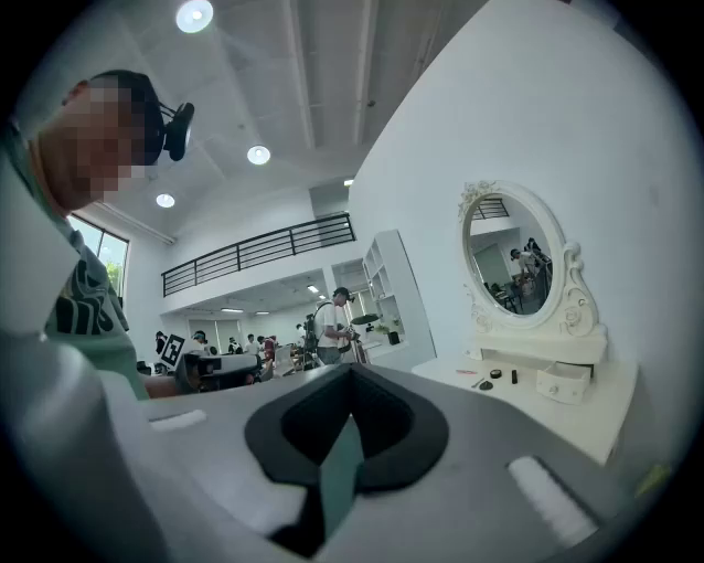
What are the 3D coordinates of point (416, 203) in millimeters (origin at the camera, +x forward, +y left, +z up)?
(1164, -496, 599)

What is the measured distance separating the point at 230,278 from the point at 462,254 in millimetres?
4557

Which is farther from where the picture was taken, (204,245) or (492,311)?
(204,245)

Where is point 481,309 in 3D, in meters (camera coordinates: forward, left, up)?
(0.764, -0.704, -0.153)

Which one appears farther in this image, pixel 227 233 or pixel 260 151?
pixel 227 233

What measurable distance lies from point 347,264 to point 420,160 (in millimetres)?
3014

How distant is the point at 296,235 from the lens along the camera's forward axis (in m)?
3.93

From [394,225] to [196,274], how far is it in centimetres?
496.3

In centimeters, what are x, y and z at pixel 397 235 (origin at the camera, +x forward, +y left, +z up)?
(164.7, -47.1, 47.2)

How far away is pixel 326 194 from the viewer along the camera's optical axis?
460.8 centimetres

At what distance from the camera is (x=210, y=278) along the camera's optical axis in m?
3.53

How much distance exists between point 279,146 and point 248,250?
10.180ft

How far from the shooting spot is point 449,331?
1.14 meters

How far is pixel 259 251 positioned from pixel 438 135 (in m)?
4.15

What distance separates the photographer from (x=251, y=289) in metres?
3.74

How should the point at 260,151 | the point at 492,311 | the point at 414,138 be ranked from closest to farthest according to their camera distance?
the point at 492,311 < the point at 414,138 < the point at 260,151

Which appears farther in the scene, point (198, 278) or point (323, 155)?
point (323, 155)

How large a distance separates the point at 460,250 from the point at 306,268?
3334 millimetres

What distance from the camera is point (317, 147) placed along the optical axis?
13.834 ft

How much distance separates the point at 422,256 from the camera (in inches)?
51.91

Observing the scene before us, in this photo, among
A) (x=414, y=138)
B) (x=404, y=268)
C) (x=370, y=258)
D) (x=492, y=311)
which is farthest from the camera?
(x=370, y=258)

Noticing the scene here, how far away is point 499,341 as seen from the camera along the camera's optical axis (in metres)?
0.64

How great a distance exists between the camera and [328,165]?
4.45 m
